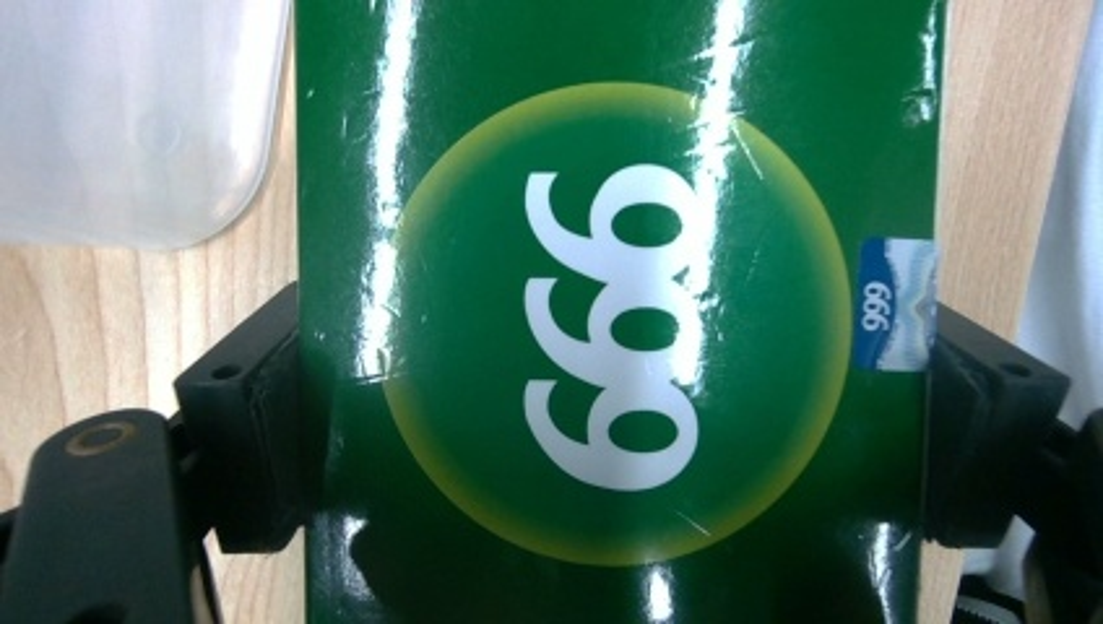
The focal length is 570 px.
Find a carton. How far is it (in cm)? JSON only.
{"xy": [612, 157], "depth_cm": 6.9}
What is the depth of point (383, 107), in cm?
6.9
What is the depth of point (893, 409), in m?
0.07
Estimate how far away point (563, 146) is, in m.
0.07
